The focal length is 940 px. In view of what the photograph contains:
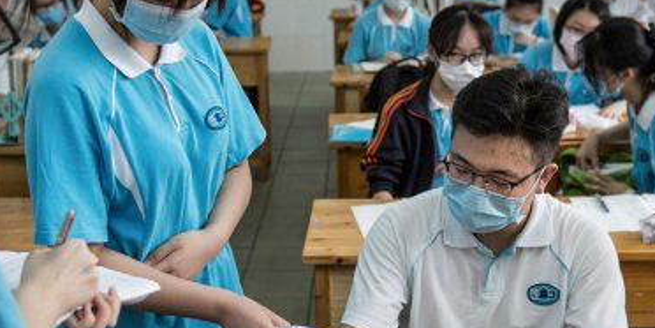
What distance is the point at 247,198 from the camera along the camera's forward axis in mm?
1761

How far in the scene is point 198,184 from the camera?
162 cm

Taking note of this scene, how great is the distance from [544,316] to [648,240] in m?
0.84

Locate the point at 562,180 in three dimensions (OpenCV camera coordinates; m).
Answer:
(0.84, 0.06, 3.30)

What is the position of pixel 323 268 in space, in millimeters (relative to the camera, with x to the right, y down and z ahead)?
(-11, 265, 2369)

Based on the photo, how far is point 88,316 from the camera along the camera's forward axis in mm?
1023

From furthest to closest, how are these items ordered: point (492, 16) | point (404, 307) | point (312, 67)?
point (312, 67), point (492, 16), point (404, 307)

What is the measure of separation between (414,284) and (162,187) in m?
0.49

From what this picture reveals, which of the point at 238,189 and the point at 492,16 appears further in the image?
the point at 492,16

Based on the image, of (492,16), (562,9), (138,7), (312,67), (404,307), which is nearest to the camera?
(138,7)

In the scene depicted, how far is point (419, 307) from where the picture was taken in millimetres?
1690

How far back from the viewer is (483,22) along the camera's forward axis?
3.12m

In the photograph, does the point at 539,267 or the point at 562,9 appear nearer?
the point at 539,267

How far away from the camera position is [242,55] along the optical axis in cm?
557

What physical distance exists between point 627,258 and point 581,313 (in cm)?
77

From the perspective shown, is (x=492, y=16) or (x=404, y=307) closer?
(x=404, y=307)

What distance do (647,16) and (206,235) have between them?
609 centimetres

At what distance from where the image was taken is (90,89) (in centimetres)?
145

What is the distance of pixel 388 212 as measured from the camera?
1.76m

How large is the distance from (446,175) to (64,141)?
66cm

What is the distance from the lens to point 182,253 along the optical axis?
1.54m

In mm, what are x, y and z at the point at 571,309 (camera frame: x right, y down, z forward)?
(432, 258, 1638)

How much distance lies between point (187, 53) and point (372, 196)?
139 centimetres
